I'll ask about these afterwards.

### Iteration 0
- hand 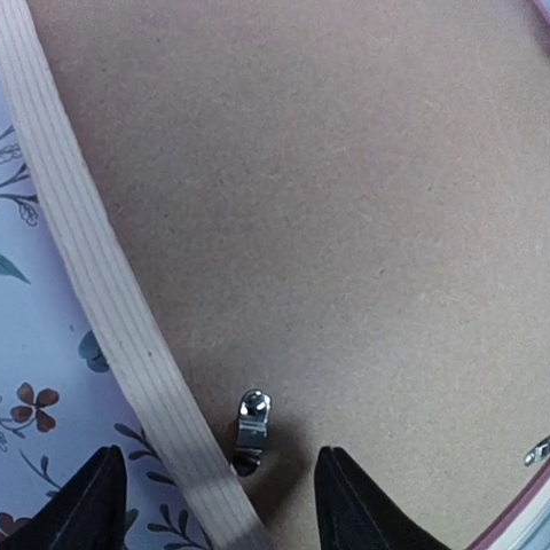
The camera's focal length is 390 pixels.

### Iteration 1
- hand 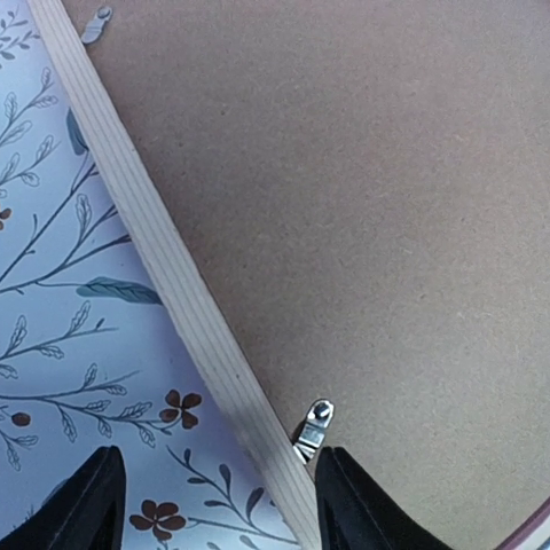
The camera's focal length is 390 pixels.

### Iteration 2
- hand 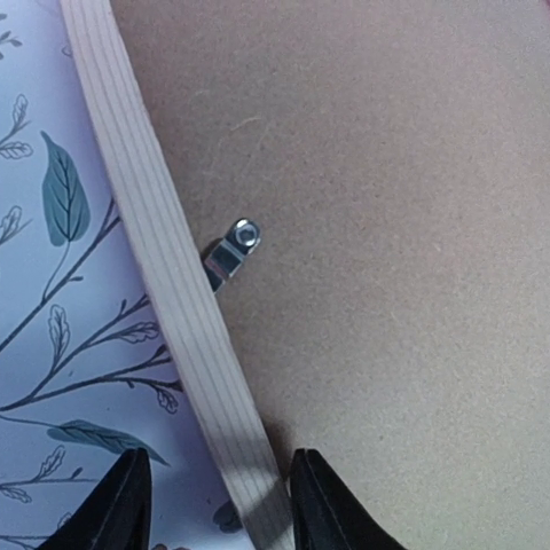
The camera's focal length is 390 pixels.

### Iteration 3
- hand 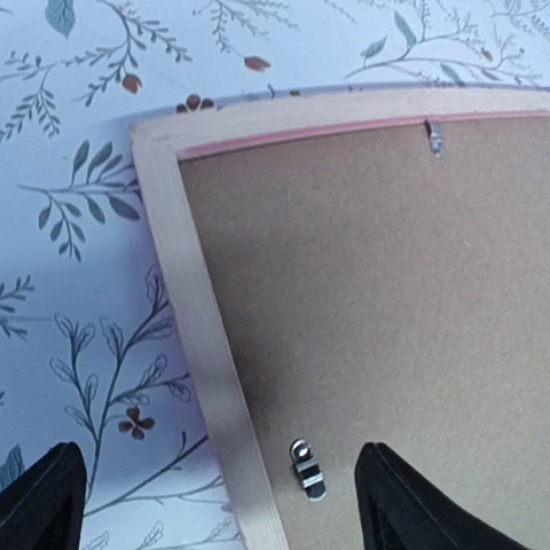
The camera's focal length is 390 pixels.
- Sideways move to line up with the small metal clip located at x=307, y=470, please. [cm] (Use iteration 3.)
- 3.1 centimeters to the right
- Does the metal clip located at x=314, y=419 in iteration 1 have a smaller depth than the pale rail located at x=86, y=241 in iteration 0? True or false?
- False
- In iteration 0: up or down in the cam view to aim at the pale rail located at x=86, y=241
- Up
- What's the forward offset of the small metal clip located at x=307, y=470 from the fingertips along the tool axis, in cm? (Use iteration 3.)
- 1.9 centimeters
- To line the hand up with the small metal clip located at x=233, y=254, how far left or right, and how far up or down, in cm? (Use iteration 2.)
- 0.3 centimeters to the right, 4.6 centimeters up
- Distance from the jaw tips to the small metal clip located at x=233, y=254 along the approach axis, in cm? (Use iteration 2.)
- 3.3 centimeters
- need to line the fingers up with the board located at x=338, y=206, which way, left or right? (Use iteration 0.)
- Right
